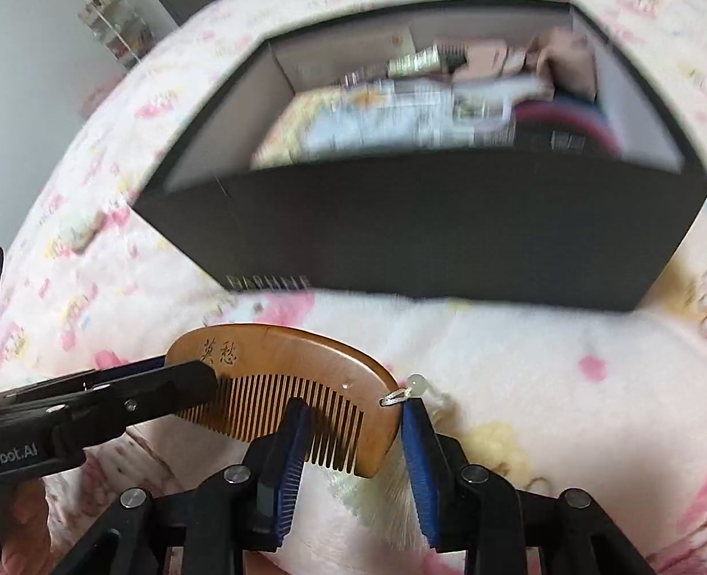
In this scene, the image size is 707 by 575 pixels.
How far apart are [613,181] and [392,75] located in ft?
0.75

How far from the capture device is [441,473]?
7.5cm

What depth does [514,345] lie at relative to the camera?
16.1 centimetres

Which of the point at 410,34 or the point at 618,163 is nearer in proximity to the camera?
the point at 618,163

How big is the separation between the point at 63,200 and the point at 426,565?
79.2 cm

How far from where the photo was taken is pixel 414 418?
0.342 feet

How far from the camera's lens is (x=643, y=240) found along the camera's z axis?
0.12 m

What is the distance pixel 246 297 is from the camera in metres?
0.24

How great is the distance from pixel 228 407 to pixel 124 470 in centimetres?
12.7

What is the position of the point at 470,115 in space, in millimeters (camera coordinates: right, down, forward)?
(81, -122, 218)

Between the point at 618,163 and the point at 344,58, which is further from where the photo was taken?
the point at 344,58

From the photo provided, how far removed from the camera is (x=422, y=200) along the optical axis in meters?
0.15

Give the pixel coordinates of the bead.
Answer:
[417, 381]

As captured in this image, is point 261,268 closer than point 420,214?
No

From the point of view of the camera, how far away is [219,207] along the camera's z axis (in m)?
0.19

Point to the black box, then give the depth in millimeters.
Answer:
(443,234), 165 millimeters

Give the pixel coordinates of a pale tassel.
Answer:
[386,497]

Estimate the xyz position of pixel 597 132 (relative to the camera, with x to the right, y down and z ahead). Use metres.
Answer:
(0.168, -0.111, 0.184)

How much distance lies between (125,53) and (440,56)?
2.59 metres

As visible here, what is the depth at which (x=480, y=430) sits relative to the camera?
13.8cm

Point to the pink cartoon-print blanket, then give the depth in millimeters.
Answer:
(557, 383), 136 millimeters
